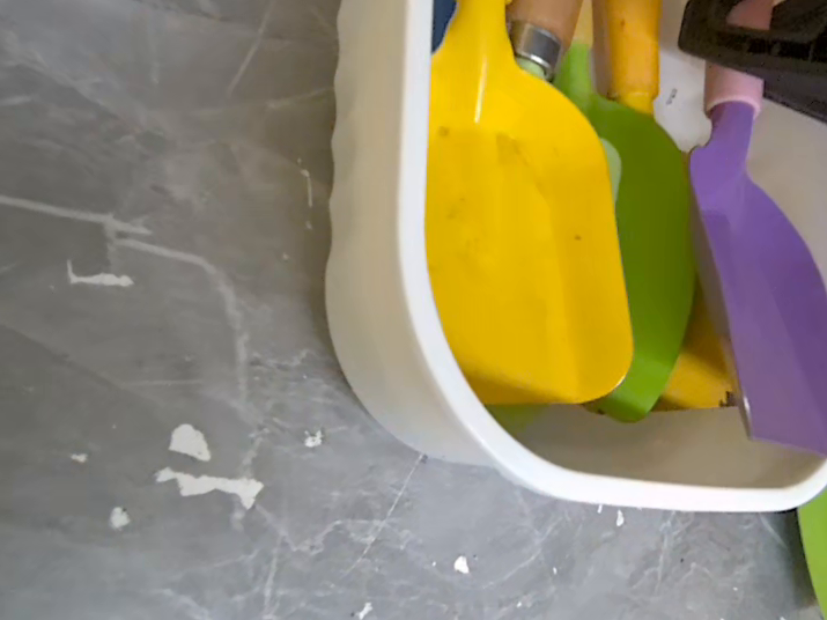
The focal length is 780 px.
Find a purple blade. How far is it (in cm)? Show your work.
Location: (800, 389)
Opposite edges: (707, 141), (821, 454)
Size in the image = √((821 - 707)² + (454 - 141)²) = 333 px
Real size ≈ 9.4 cm
Depth = focal length × real size / size in the image = 780 × 9.4 / 333 = 22.0 cm
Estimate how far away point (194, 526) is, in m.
0.18
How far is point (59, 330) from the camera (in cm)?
16.7
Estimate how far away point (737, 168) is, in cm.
23.8
